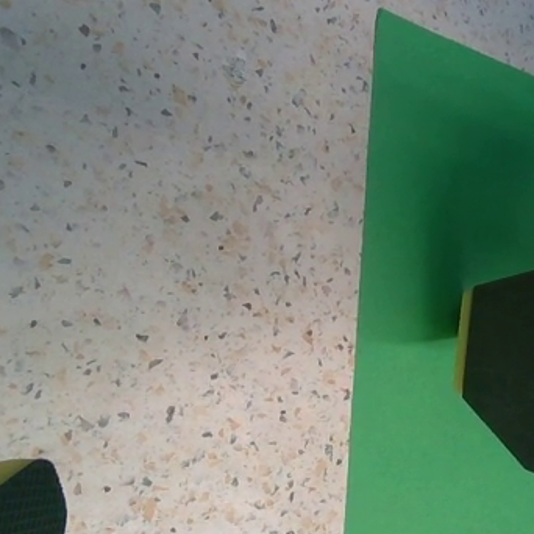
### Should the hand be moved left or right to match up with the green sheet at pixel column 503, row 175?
right

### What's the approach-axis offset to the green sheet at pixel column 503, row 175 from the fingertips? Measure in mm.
167

